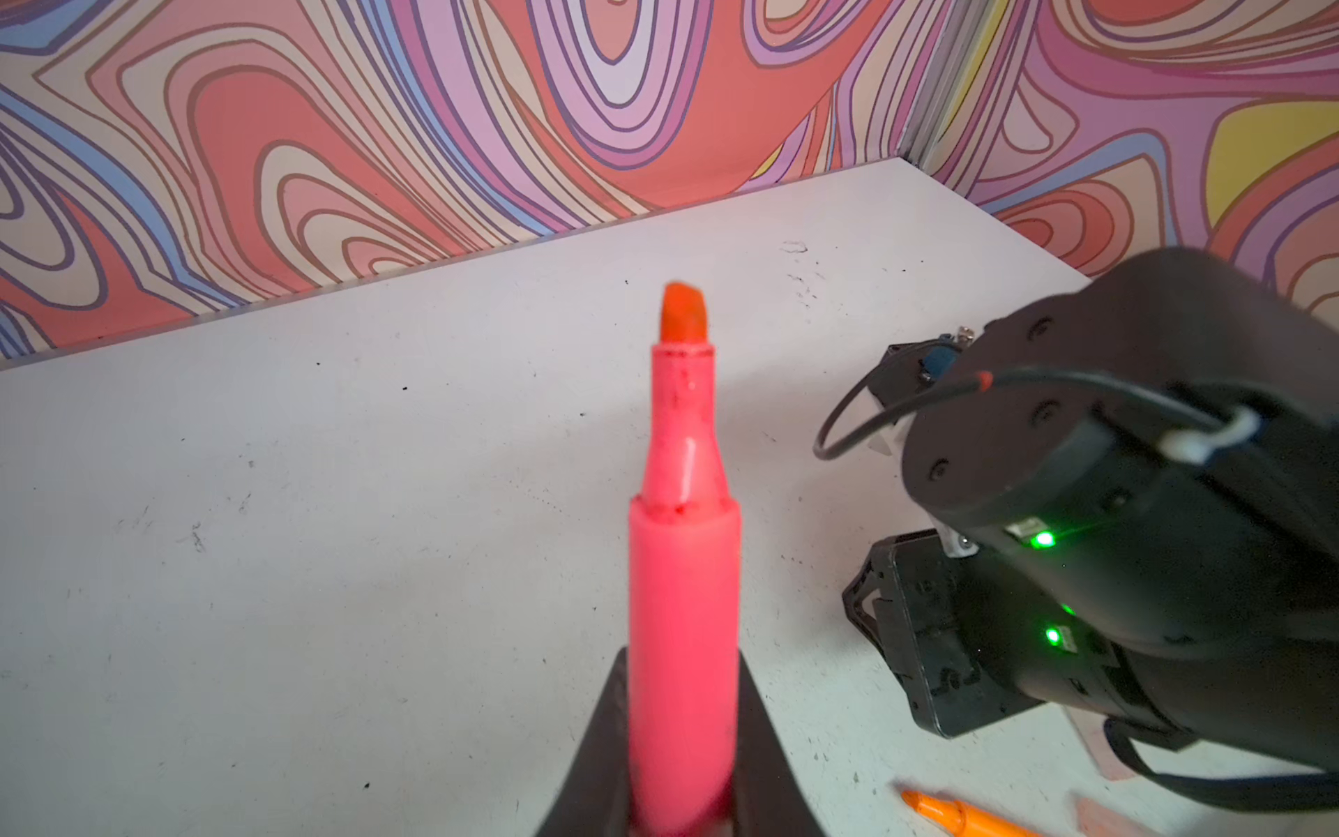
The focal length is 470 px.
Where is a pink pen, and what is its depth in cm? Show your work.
Pixel: (685, 513)
Edge pixels: (630, 559), (740, 560)
Apparent size = √((740 - 630)² + (560 - 559)²) = 110 px
Actual size ≈ 1.4 cm
Distance from the camera = focal length × actual size / apparent size = 470 × 1.4 / 110 = 6.0 cm
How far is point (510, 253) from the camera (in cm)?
47.8
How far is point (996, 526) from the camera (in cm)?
10.2
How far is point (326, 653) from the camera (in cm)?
25.4
